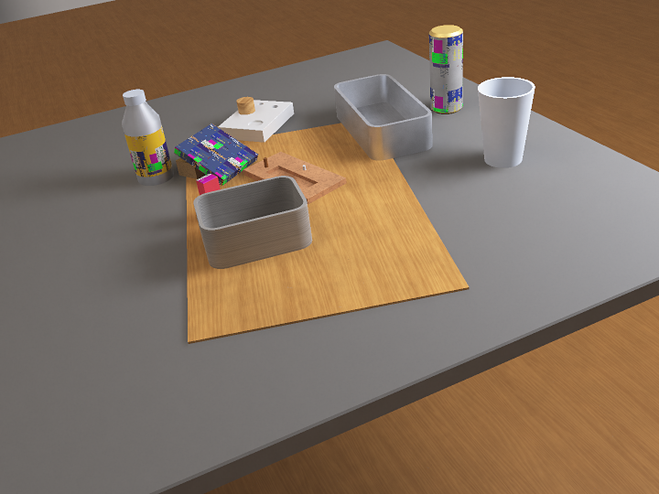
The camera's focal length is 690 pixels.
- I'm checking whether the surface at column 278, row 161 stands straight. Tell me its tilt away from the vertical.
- Approx. 90°.
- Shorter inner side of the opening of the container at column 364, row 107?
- Approx. 90 mm.
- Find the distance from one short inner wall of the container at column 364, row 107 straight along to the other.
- Approx. 193 mm.
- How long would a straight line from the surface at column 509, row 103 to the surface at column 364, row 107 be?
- Approx. 331 mm.
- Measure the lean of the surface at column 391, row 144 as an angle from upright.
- Approx. 0°.
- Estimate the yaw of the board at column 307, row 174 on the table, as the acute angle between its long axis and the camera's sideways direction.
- Approx. 47°.
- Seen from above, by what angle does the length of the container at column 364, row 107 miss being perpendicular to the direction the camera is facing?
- Approx. 74°.
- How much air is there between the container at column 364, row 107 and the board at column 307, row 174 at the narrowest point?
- Approx. 75 mm.
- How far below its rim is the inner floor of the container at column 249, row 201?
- Approx. 52 mm.
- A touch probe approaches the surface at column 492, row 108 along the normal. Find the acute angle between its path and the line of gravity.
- Approx. 84°.
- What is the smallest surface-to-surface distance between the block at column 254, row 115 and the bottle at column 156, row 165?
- Approx. 115 mm.
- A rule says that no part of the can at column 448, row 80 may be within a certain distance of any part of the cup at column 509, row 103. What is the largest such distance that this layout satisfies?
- Approx. 143 mm.
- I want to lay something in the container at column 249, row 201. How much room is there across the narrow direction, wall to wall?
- Approx. 87 mm.
